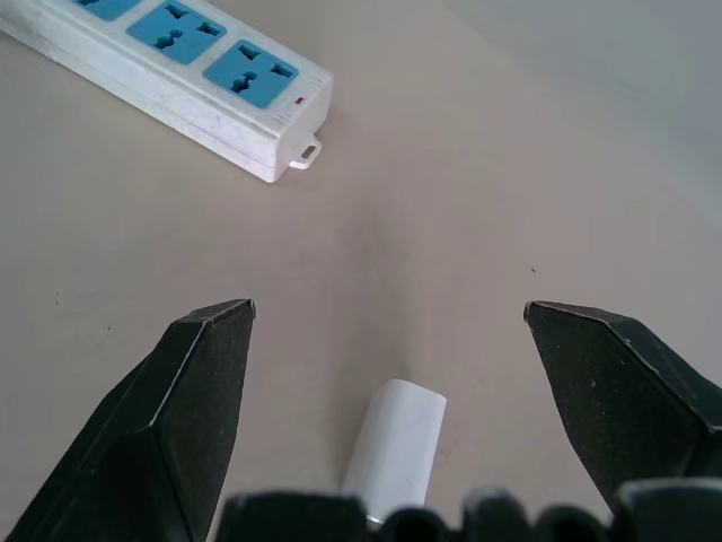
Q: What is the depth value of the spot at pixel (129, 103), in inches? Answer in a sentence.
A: Looking through the camera, the spot at pixel (129, 103) is about 8.8 in away.
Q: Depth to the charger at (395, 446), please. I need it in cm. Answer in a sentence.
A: The z-distance from the camera to the charger at (395, 446) is 16.5 cm.
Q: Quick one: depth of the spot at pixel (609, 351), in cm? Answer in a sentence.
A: Along the camera's viewing axis, the spot at pixel (609, 351) is 7.2 cm out.
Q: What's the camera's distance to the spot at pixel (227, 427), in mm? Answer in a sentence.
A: The camera is separated from the spot at pixel (227, 427) by 82 mm.
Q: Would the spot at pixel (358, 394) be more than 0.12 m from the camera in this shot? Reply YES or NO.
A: YES
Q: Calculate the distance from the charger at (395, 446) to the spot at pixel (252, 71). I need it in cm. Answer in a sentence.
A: The distance of the charger at (395, 446) from the spot at pixel (252, 71) is about 17.9 cm.
